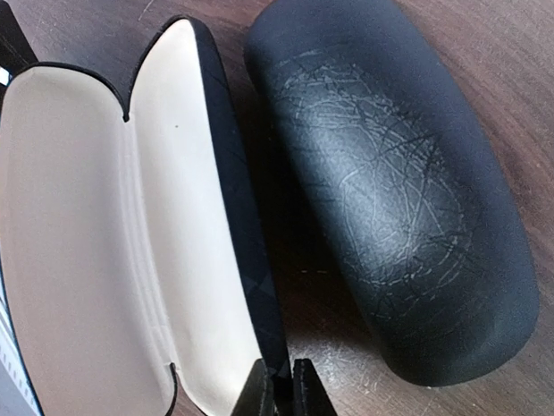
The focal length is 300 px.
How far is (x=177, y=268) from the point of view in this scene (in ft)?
0.373

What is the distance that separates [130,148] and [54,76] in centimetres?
5.0

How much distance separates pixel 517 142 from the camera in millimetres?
99

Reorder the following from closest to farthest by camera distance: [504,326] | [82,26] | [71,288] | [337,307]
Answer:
[504,326] → [71,288] → [337,307] → [82,26]

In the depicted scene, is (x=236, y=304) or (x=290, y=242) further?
(x=290, y=242)

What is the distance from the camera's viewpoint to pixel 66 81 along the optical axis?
103mm

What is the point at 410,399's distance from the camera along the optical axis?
0.111 metres

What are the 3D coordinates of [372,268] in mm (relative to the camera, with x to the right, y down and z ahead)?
(28, 18, 85)

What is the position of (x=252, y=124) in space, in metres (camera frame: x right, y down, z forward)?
(-0.011, -0.036, 0.129)

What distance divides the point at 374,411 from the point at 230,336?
82mm

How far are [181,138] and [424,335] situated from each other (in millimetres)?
113

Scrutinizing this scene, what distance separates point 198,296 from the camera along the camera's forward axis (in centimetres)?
10.9

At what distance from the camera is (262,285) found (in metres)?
0.083

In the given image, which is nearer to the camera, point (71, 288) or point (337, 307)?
point (71, 288)

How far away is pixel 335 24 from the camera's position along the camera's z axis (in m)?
0.087

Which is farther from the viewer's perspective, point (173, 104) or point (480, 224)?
point (173, 104)

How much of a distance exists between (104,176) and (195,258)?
0.179 feet

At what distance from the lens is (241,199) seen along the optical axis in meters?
0.085

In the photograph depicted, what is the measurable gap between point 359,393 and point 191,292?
3.47 inches

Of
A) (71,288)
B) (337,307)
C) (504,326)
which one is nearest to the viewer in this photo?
(504,326)

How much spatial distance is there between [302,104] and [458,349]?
9.1 centimetres

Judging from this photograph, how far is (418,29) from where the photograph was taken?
108 millimetres

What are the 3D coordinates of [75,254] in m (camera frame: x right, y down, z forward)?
(-0.079, 0.018, 0.100)
